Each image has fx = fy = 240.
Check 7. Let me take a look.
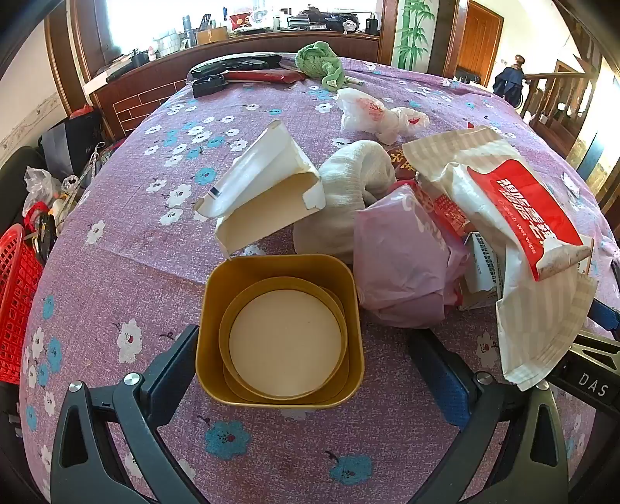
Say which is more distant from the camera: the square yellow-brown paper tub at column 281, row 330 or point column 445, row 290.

The square yellow-brown paper tub at column 281, row 330

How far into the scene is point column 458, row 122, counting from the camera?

Approximately 27.4 centimetres

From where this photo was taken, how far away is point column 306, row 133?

Approximately 21.7 centimetres

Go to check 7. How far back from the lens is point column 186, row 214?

Approximately 15.6 centimetres

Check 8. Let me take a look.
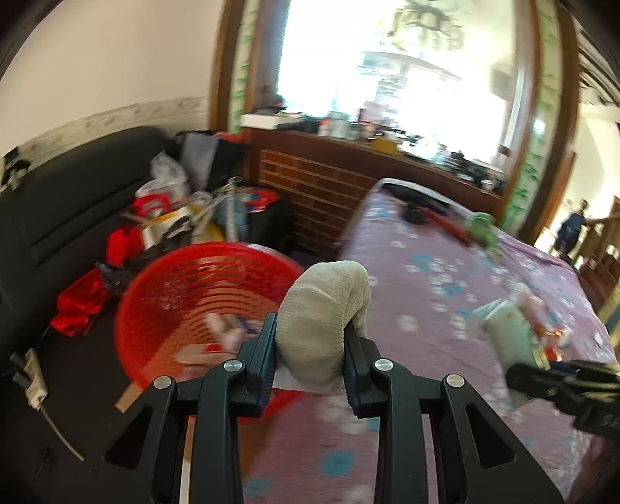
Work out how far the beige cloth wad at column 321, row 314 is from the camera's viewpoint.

Approximately 9.2 centimetres

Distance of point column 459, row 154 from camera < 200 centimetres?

Yes

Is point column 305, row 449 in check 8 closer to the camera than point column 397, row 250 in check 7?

No

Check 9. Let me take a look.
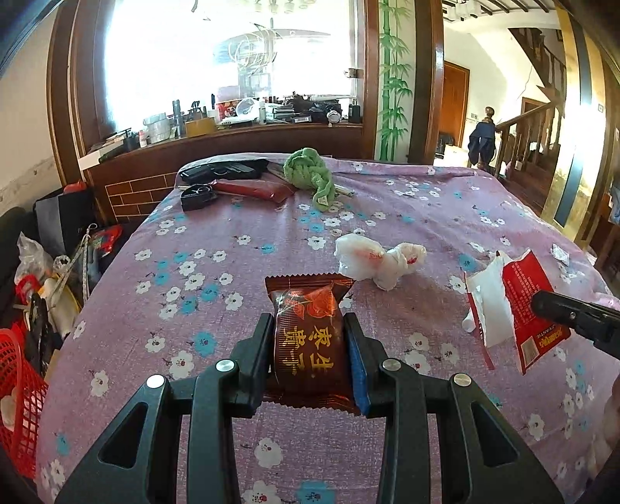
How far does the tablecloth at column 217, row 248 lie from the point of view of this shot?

Approximately 28.4 centimetres

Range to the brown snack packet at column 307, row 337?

Approximately 9.7 centimetres

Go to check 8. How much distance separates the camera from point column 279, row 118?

Approximately 88.2 centimetres

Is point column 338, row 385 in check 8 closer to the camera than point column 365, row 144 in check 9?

Yes

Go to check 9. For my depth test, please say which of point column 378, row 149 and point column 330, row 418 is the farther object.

Point column 378, row 149

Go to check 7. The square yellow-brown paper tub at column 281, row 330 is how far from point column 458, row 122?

Approximately 38.7 centimetres

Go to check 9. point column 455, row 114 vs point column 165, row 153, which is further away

Point column 455, row 114

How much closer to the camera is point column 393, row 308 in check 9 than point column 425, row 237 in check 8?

25.8 centimetres

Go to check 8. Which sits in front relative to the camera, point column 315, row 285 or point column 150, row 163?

Point column 315, row 285

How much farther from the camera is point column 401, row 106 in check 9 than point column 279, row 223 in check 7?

66.4 centimetres

